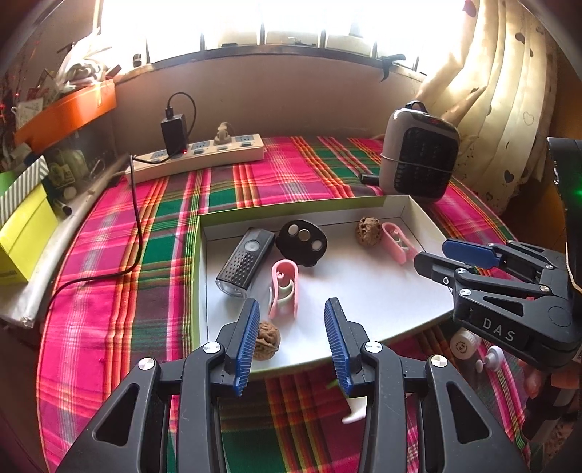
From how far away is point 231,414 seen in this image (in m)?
0.117

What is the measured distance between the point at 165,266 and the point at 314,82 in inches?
19.35

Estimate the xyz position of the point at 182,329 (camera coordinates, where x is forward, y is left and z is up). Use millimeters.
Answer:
(157, 88, -66)

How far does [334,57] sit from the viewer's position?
1.225 feet

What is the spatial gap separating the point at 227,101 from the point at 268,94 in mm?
95

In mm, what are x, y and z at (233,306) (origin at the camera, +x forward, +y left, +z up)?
(173, 46, -47)

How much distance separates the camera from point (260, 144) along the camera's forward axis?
349mm

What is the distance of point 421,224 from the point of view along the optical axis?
0.739 ft

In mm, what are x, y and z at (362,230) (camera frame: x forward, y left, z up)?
(216, -71, 17)

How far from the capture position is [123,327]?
148 mm

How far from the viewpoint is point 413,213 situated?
23.6 cm

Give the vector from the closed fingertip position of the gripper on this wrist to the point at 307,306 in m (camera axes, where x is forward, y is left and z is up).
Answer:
(0.047, -0.014, -0.013)

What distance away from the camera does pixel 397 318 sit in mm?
171

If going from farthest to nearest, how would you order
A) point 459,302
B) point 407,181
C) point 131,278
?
point 407,181 → point 131,278 → point 459,302

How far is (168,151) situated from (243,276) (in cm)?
29.5

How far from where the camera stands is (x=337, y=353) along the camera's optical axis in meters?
0.083

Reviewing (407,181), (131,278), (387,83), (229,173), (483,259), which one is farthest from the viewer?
(387,83)

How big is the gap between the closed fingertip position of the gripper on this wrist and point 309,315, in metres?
0.048

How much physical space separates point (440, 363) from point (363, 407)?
2.62 inches

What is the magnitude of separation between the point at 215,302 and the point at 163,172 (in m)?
0.272

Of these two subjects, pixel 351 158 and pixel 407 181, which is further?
pixel 351 158

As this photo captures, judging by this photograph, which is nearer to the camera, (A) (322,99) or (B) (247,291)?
(B) (247,291)

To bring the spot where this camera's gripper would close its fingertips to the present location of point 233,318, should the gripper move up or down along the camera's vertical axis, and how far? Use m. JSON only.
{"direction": "down", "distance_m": 0.020}

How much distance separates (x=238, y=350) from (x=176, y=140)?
1.190 ft

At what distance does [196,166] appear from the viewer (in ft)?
1.094

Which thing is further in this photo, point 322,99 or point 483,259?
point 322,99

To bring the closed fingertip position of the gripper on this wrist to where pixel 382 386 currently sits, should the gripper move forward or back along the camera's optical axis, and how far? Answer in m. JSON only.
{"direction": "back", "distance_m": 0.074}
